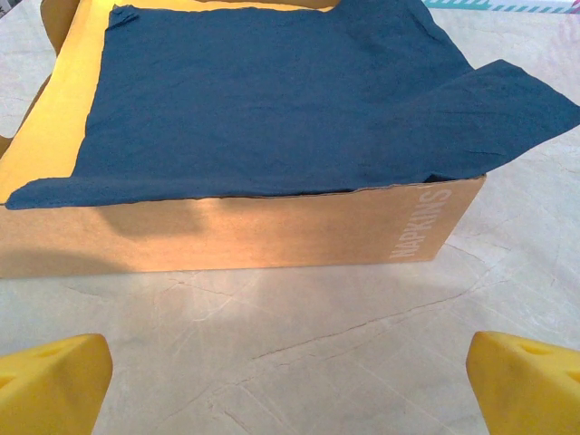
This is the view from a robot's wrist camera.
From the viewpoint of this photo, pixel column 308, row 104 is 193 mm away.
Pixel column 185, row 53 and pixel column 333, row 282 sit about 162 mm from each other.
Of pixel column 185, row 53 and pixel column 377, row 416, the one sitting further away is pixel column 185, row 53.
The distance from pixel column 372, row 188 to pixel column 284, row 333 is 71 mm.
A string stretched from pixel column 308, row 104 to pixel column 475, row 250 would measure 114 mm.
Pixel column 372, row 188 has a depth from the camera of 122 mm.
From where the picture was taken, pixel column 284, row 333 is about 148 mm away.
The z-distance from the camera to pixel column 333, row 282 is 163 mm.
